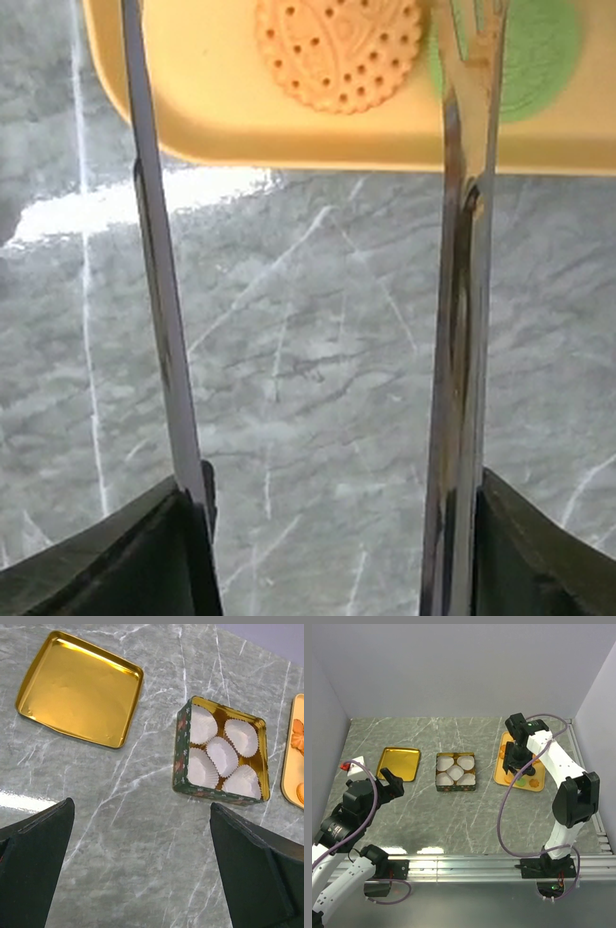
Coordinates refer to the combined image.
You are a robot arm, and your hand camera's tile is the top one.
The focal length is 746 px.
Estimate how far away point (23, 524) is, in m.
0.357
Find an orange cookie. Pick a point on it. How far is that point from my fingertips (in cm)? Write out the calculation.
Where the fingertips would meet: pixel (334, 482), depth ≈ 14.9 cm
Orange cookie: pixel (338, 23), depth ≈ 21.0 cm
Ahead = object depth - fingertip depth = 21.0 - 14.9 = 6.1 cm
Right of the fingertips ≈ -0.1 cm
Down from the fingertips ≈ -12.2 cm
Total distance = √(ahead² + right² + down²) = √(6.1² + (-0.1)² + (-12.2)²) = 13.6 cm
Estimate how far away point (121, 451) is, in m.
0.328
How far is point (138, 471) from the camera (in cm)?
33.5
